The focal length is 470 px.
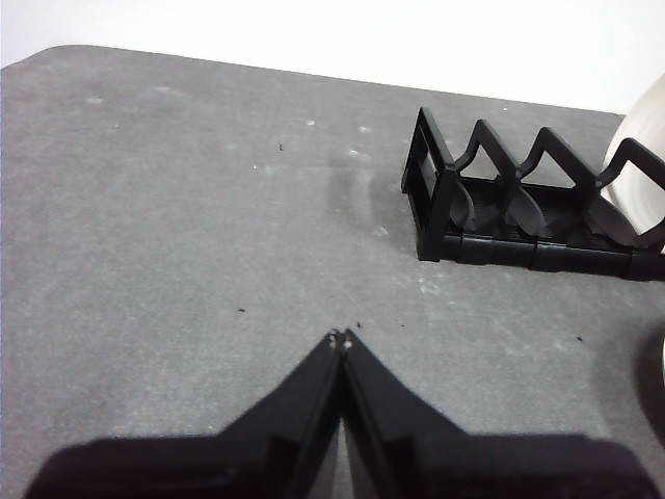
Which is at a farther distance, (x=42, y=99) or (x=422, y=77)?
(x=422, y=77)

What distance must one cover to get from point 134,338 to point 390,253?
0.605 ft

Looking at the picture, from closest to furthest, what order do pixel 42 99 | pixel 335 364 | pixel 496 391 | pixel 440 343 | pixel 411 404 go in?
pixel 411 404
pixel 335 364
pixel 496 391
pixel 440 343
pixel 42 99

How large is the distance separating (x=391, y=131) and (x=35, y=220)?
0.374 metres

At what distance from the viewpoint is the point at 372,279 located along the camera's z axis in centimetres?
32.7

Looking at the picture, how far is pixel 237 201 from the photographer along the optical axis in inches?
15.08

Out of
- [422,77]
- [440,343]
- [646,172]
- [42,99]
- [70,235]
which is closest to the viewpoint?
[440,343]

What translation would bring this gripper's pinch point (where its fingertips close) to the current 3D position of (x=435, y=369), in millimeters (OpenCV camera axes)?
(54, 39, 147)

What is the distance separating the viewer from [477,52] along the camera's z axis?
2.212 ft

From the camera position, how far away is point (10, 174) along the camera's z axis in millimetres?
370

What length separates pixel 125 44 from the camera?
662 millimetres

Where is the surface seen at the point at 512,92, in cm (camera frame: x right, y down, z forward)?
(25.9, -23.7, 71.1)

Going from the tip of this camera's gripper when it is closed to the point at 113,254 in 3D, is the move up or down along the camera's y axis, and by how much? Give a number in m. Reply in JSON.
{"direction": "up", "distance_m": 0.027}

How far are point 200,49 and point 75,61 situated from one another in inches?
6.28

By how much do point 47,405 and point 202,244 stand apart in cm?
14.0

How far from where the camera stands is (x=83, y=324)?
260mm

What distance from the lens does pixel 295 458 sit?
7.1 cm

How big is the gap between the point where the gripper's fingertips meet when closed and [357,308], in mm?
179

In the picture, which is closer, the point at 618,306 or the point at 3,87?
the point at 618,306

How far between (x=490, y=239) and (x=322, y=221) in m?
0.130

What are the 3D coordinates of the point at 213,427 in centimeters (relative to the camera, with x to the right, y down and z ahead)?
(-5.9, 8.3, 22.2)

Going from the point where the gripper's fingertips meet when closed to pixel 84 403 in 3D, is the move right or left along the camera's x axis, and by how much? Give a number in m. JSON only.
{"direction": "left", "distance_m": 0.121}

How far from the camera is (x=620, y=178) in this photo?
441mm

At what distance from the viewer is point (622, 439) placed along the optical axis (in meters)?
0.248

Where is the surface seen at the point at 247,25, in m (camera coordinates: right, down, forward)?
(-0.126, -0.307, 0.648)

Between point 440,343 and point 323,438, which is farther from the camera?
point 440,343

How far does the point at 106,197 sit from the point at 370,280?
8.33 inches
